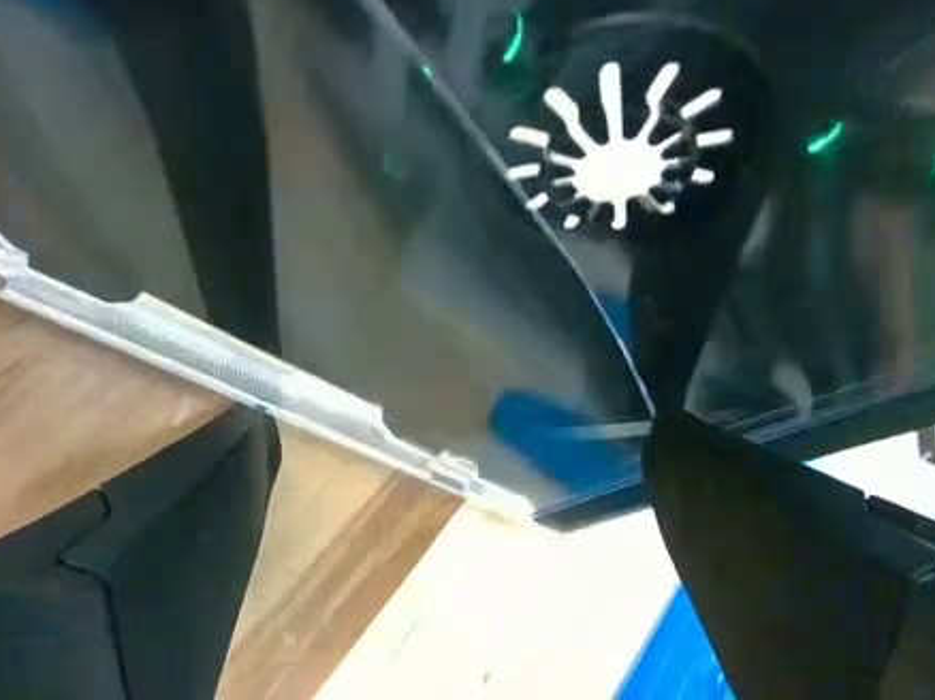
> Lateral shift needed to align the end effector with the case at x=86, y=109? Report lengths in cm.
About 4.8 centimetres left.
